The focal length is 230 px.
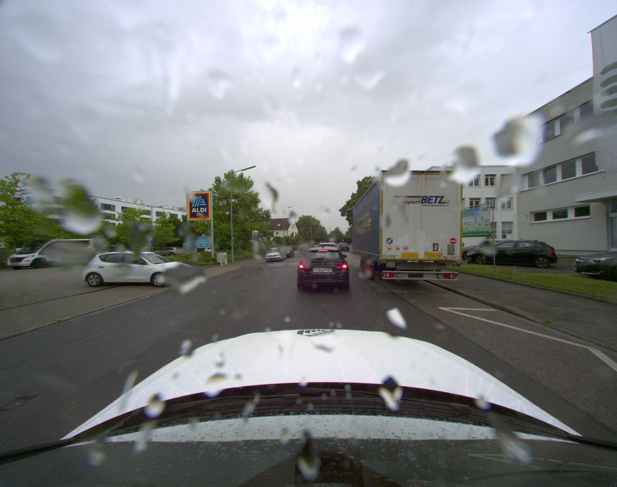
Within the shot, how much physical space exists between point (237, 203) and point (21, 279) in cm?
1940

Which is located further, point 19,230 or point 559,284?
point 19,230

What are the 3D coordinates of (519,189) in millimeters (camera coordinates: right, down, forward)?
(19419, -4851, 21663)

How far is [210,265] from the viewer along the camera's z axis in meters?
17.8

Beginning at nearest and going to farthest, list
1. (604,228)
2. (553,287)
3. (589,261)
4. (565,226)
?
(553,287) → (589,261) → (604,228) → (565,226)

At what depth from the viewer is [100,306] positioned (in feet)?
22.0

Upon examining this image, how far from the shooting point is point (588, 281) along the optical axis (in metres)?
7.23

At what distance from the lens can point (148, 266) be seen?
32.0 feet

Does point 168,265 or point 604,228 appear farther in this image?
point 604,228

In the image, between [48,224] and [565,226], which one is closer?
[565,226]

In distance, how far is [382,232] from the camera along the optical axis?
24.1 ft

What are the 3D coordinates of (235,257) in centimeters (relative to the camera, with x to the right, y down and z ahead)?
(-756, 151, 2252)

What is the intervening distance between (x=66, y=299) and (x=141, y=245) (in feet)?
216

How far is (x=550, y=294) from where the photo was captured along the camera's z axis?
6.27 meters

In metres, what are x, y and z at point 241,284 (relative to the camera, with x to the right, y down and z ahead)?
(-2.88, 1.66, 9.27)

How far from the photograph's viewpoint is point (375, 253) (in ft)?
26.1

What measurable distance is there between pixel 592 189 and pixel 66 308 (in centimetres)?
2868

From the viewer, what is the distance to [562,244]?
18.2m

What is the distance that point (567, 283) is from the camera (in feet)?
23.6

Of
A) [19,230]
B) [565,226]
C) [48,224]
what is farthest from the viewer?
[48,224]

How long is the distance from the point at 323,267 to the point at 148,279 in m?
7.72

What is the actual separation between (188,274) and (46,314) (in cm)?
469

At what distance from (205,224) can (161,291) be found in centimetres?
2293
